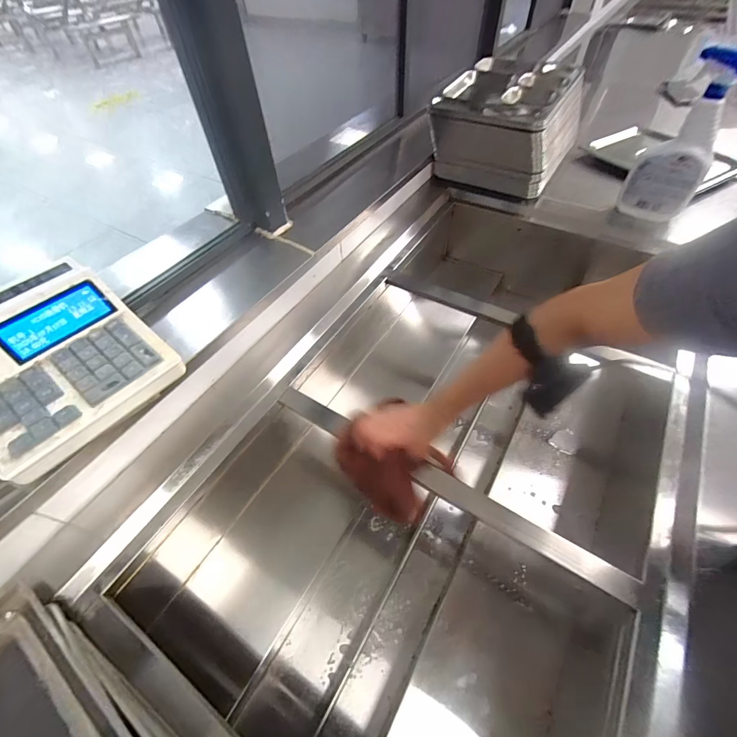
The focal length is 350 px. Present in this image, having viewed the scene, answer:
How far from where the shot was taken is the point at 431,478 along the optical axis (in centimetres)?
46.7

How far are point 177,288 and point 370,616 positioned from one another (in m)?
0.623

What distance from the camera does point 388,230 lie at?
812mm

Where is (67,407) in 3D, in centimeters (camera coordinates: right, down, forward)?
(-32.4, 4.2, 37.8)

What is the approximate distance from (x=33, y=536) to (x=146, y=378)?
0.743 feet

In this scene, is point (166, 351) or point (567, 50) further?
point (567, 50)

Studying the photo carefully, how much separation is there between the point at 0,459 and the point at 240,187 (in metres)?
0.539

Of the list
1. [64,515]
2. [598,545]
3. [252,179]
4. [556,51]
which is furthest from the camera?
[556,51]

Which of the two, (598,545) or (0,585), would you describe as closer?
(0,585)

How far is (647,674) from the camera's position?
0.341 meters

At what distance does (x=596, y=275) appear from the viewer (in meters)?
0.845

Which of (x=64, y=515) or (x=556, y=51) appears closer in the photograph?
(x=64, y=515)

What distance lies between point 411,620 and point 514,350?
1.503ft

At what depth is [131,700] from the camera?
337 millimetres

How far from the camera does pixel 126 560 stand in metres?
0.424

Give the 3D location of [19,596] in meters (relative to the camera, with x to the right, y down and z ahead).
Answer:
(-0.382, 0.250, 0.385)

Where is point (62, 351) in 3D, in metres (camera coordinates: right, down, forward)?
(-0.362, -0.020, 0.416)

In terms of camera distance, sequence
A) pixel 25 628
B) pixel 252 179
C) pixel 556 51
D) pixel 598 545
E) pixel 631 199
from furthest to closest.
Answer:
pixel 556 51
pixel 631 199
pixel 252 179
pixel 598 545
pixel 25 628

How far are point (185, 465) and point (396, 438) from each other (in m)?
0.292

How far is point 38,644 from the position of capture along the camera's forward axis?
34.6 cm

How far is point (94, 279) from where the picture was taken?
0.446m

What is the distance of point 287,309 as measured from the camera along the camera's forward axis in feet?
2.124

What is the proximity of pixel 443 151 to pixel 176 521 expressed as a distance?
0.957m
